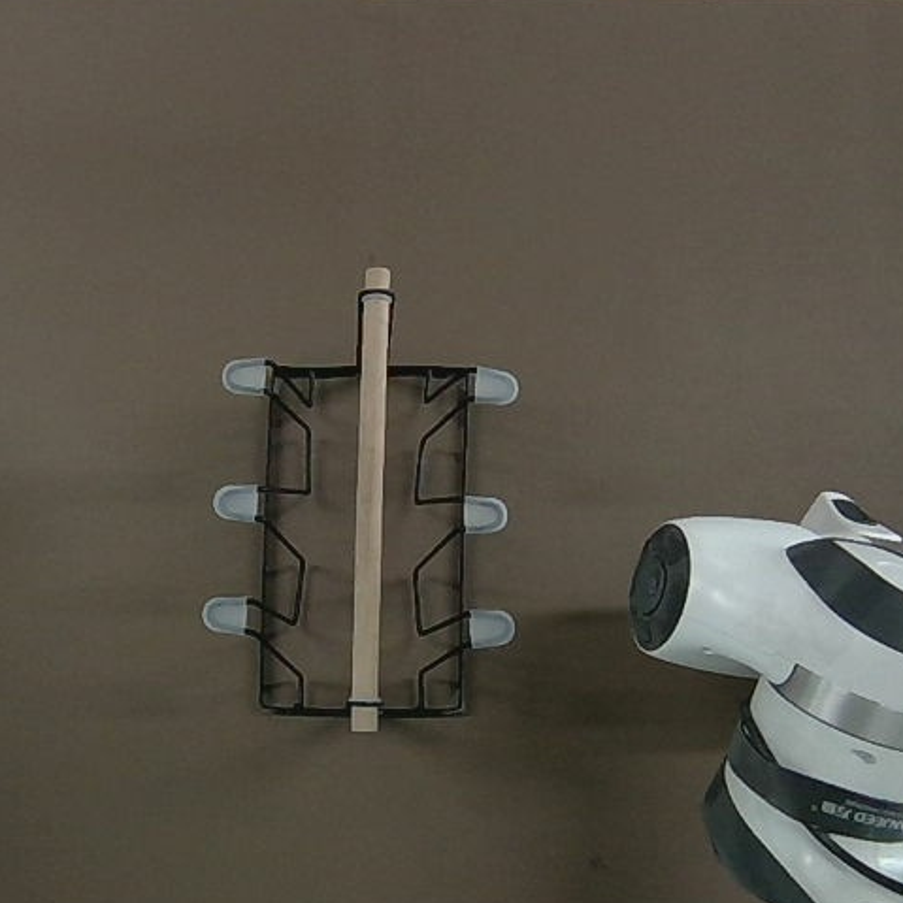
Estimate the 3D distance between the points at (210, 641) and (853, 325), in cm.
48.3
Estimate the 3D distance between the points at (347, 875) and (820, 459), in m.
0.419
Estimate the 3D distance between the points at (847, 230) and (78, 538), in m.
0.560
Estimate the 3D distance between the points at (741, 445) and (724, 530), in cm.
20.6
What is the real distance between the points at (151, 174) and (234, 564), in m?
0.276
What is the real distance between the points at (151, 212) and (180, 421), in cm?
14.7
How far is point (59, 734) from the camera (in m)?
0.842
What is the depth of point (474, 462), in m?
0.866
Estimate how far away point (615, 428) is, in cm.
87.0
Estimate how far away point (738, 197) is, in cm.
88.4
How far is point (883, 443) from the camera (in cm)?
86.6
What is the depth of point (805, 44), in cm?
89.6
